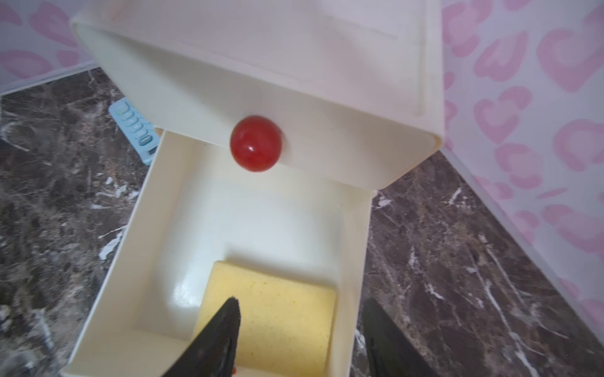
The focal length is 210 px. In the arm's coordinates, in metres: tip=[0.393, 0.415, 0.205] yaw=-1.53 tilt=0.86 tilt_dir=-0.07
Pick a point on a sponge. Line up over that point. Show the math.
Sponge: pixel (278, 313)
Going straight down, the gripper lands at: (284, 295)
Offset right in the image ≈ -0.005 m
Offset up in the image ≈ -0.014 m
Image right, in the arm's axes = (cos(yaw), sin(yaw)) = (cos(-1.53), sin(-1.53)) = (0.041, -0.999)
Image up, in the arm's axes = (-sin(yaw), cos(yaw)) = (0.999, 0.041)
Move = offset right × image right + offset up × image up = -0.005 × (0.041, -0.999) + (-0.014) × (0.999, 0.041) = (-0.014, 0.004) m
Target = tip + move = (0.393, 0.415) + (-0.014, 0.004) = (0.379, 0.419) m
Length of the move = √((-0.014)² + 0.004²) = 0.015 m
Lined up to begin with (within 0.02 m)? 0.015 < 0.02, so yes
